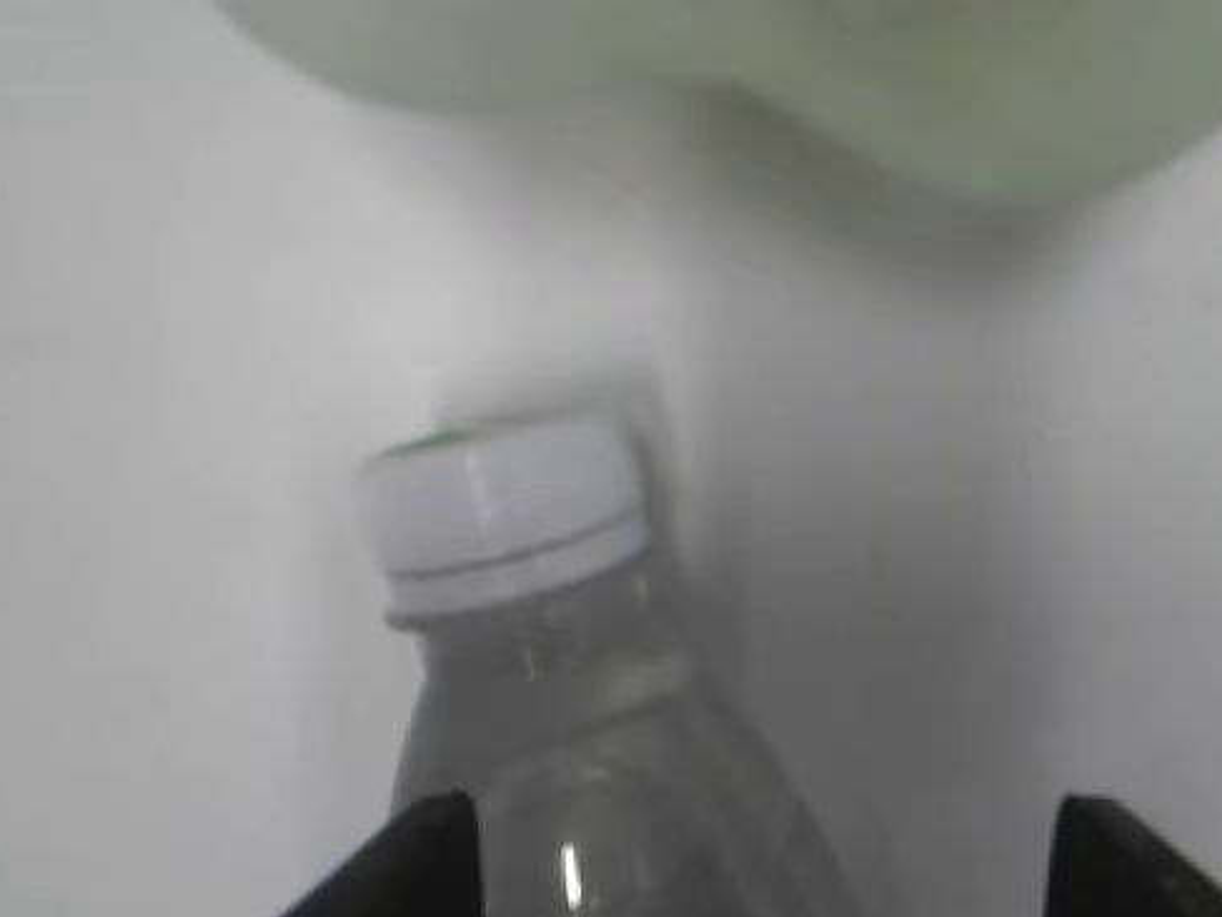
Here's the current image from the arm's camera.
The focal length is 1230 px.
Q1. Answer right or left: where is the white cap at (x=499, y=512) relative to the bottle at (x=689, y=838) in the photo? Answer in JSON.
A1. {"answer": "left"}

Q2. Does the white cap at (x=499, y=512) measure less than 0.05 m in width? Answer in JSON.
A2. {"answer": true}

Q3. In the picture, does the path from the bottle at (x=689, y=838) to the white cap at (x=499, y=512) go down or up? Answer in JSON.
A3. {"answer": "up"}

